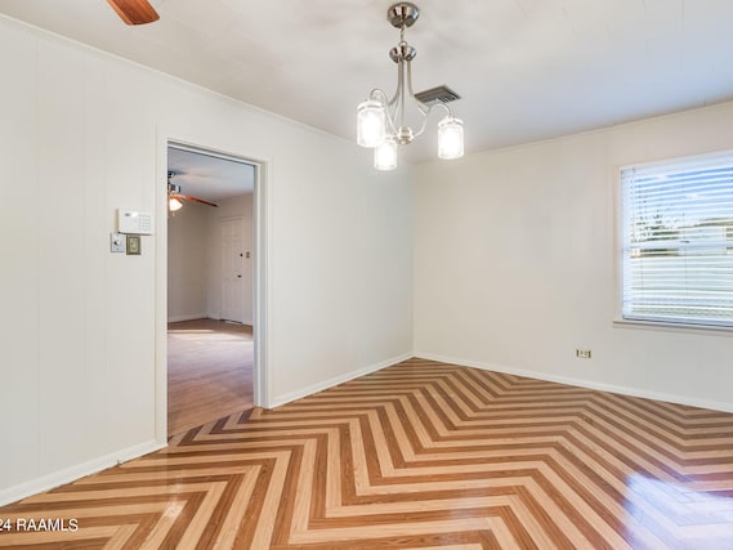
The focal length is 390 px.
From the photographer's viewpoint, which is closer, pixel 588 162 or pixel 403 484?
pixel 403 484

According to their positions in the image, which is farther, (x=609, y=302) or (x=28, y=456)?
(x=609, y=302)

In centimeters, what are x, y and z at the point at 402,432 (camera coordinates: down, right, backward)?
(115, 27, -282)

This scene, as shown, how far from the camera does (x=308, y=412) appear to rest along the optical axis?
3209 millimetres

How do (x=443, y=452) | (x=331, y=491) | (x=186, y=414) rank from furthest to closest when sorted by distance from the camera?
(x=186, y=414) → (x=443, y=452) → (x=331, y=491)

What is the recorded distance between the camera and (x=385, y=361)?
181 inches

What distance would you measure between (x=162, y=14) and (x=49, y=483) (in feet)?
8.49

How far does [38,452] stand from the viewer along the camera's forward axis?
85.1 inches

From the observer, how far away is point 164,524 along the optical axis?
1857 millimetres

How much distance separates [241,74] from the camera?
263cm

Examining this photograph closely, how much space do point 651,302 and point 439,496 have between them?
280 cm

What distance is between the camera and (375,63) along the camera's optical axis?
2.48 metres

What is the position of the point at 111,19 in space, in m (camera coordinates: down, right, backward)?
(-1.33, -1.33, -2.05)

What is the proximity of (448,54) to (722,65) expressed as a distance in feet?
5.99

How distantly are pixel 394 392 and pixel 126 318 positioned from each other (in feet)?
7.58

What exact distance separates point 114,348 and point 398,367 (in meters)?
2.93

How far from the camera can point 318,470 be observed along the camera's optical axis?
231 centimetres

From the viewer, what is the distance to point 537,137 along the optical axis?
12.7 ft

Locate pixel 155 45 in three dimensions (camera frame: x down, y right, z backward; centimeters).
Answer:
(-134, -123, -229)

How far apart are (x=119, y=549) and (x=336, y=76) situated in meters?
2.86

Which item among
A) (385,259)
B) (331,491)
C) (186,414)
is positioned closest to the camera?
(331,491)

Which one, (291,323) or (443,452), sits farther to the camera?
(291,323)

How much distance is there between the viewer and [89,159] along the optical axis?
2338mm
